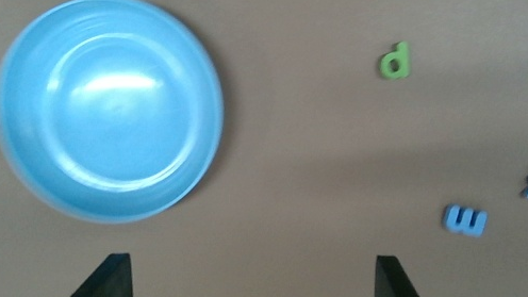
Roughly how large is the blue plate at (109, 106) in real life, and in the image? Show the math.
Real size ≈ 19.9 cm
Opposite edges: (27, 27), (190, 190)
Size in pixels = √((190 − 27)² + (190 − 27)²) = 231 px
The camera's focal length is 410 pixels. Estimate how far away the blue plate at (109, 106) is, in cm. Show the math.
Distance from the camera = focal length × real size ÷ size in pixels = 410 × 19.9 ÷ 231 = 35.3 cm
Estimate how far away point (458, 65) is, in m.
0.382
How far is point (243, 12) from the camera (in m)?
0.375
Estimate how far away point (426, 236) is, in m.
0.402
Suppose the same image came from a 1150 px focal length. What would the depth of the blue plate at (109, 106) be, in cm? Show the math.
Distance from the camera = focal length × real size ÷ size in pixels = 1150 × 19.9 ÷ 231 = 99.1 cm
